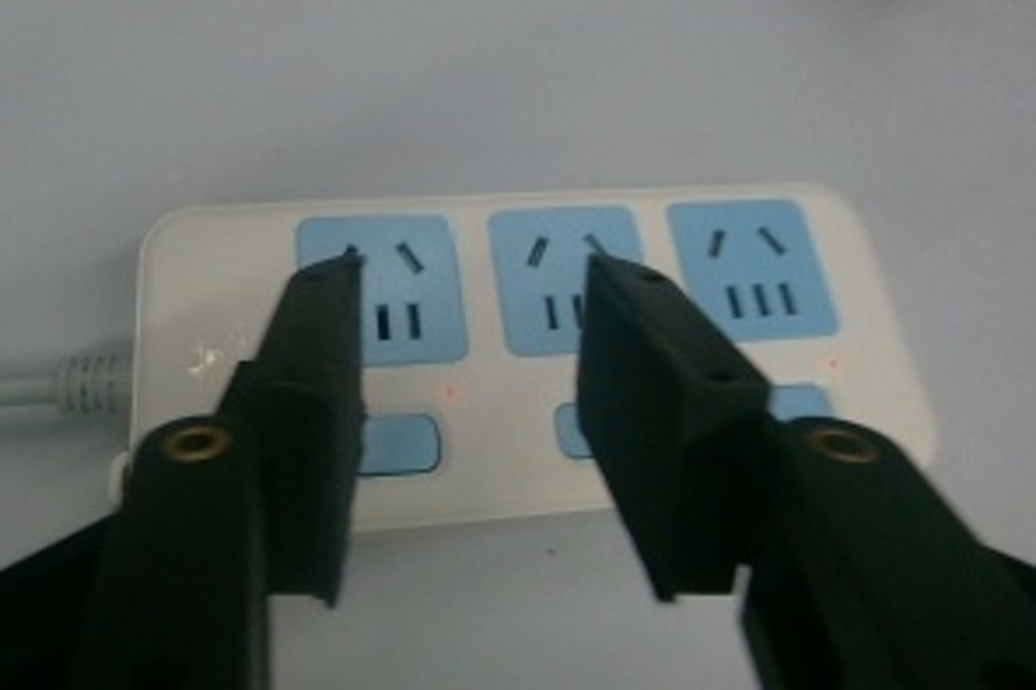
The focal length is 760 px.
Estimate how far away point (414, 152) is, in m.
0.212
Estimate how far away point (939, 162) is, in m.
0.227
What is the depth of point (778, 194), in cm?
18.1
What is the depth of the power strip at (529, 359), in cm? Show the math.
Real span ~ 6.8 cm
Endpoints: (523, 198), (535, 513)
Apparent span = sqrt((535 - 523)**2 + (513 - 198)**2) = 315 px
Depth = focal length * real span / apparent span = 760 * 6.8 / 315 = 16.4 cm
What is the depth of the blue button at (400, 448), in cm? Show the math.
Real span ~ 1.1 cm
Endpoints: (400, 415), (400, 474)
Apparent span = 474 - 415 = 59 px
Depth = focal length * real span / apparent span = 760 * 1.1 / 59 = 14.2 cm
